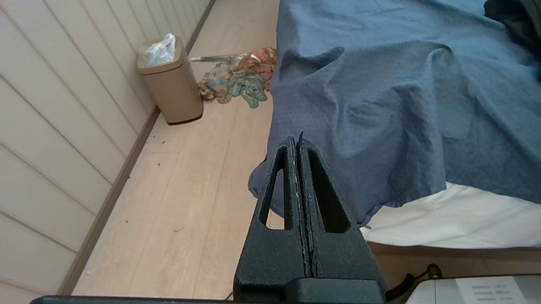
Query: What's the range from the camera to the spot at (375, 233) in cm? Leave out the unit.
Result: 42.0
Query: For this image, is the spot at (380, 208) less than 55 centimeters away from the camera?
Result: yes
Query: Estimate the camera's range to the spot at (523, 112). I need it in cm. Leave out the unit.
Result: 32.5
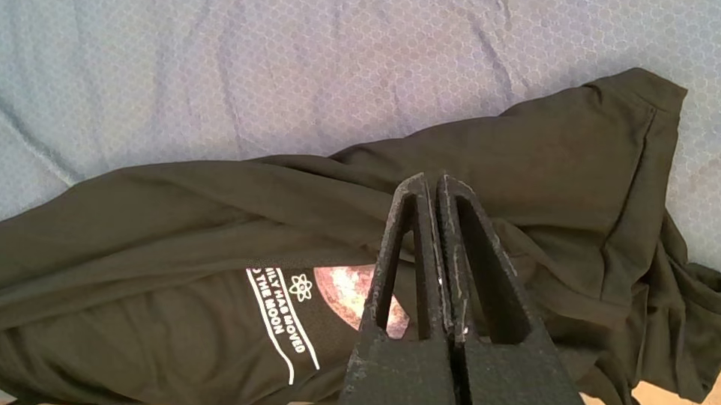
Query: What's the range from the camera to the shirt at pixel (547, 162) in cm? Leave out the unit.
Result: 30.9
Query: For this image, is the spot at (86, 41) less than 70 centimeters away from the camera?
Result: yes
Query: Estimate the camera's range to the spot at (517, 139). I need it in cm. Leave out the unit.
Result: 31.3
